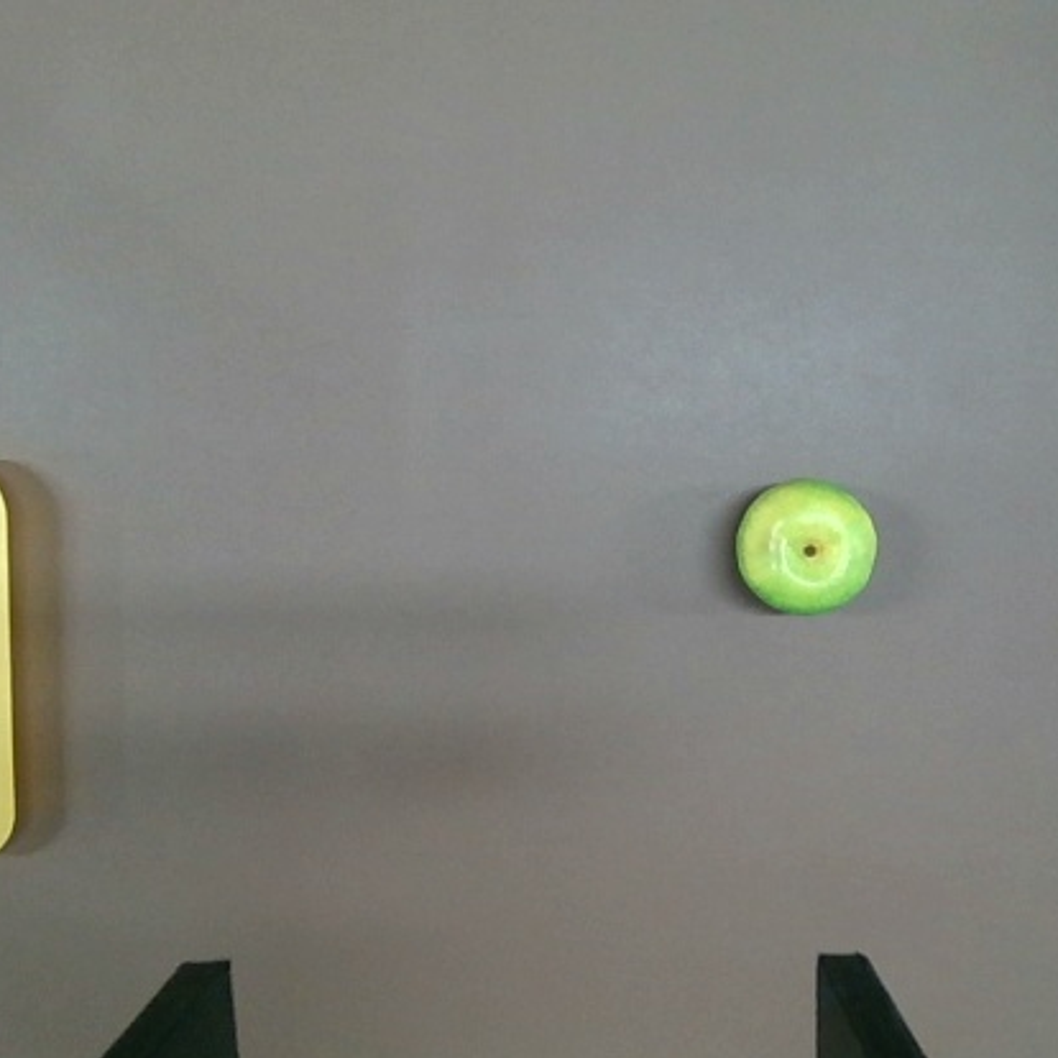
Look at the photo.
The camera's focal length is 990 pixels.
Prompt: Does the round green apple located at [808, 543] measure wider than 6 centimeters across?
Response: Yes

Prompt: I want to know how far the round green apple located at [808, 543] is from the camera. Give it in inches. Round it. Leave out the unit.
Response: 23

